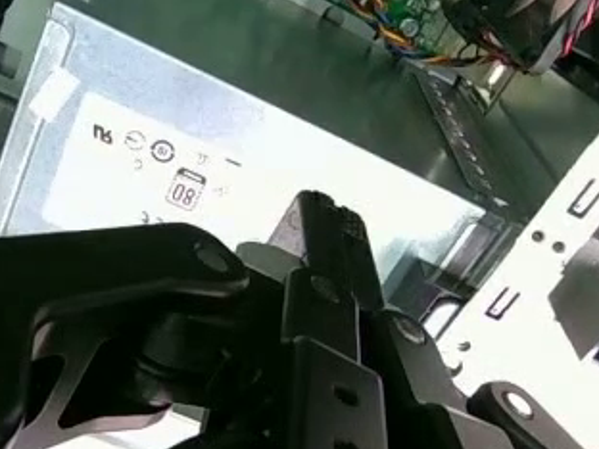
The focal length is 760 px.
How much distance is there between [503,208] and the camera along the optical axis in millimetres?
229

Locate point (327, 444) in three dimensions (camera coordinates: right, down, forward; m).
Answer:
(0.003, 0.024, 0.081)

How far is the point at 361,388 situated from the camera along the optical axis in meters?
0.095

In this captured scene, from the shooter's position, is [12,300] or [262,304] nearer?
[12,300]

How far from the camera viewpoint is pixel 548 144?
246 mm

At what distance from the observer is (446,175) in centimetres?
23.3

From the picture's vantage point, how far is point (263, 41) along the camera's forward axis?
26.3 centimetres

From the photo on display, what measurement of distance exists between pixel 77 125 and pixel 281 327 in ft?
0.396

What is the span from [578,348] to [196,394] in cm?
32.6

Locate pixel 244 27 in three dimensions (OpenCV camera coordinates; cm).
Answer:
(-1.9, -6.7, 26.5)

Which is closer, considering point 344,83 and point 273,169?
point 273,169

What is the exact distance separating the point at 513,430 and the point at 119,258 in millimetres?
62

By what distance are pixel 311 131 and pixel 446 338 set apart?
0.073 m

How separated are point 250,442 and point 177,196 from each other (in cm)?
13.9

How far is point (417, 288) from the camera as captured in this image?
22.6cm

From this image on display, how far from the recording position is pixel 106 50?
20.0 centimetres

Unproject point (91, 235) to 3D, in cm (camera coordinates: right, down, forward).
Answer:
(-3.0, 0.2, 10.7)

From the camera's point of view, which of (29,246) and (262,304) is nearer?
(29,246)

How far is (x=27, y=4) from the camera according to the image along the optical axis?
339mm

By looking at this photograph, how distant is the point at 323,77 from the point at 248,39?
0.028 metres

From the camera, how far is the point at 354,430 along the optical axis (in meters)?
0.086

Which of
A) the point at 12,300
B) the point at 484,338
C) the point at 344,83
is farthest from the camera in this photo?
the point at 344,83

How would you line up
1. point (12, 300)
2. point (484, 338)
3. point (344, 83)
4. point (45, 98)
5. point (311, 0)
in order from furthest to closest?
point (311, 0) > point (344, 83) > point (484, 338) > point (45, 98) > point (12, 300)
